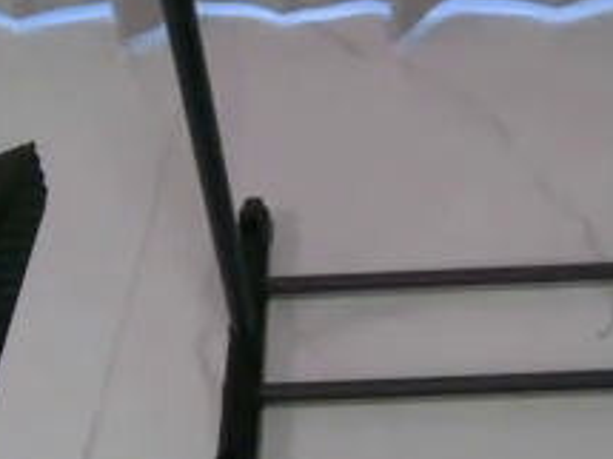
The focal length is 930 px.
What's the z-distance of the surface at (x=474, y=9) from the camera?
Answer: I'd estimate 140.6 cm.
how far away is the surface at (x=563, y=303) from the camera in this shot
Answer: It's 98.6 cm away.
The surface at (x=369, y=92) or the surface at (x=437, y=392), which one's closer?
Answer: The surface at (x=437, y=392) is closer to the camera.
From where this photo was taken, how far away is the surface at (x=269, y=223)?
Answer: Close to 108.3 cm.
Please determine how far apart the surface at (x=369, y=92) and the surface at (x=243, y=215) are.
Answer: About 31.3 cm apart.
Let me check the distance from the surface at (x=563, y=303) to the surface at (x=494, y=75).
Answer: That's roughly 43.1 cm.
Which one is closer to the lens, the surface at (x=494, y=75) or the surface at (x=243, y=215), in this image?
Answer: The surface at (x=243, y=215) is in front.
